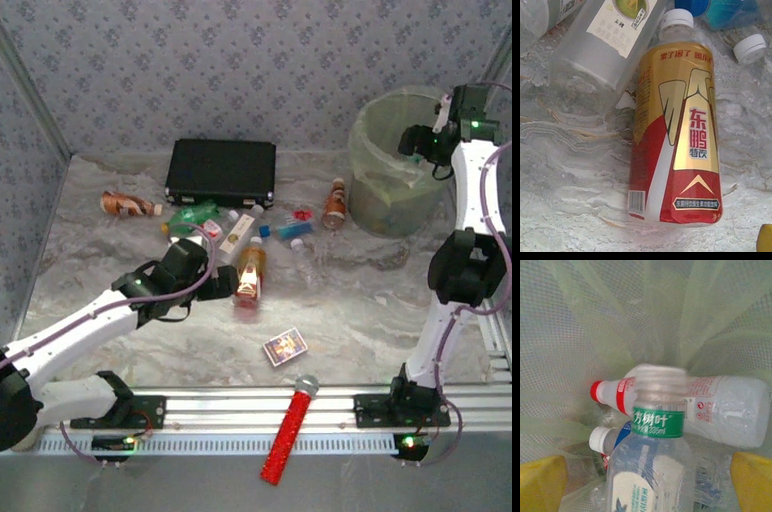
How much should the hand move in the plane normal to the approach direction to point right at the red label at pixel (677, 122) (mm)?
right 32 mm, up 12 mm
If the end effector travels 200 mm straight along where it's pointed, does it stop short of the red label at pixel (677, 122)? Yes or no?
no
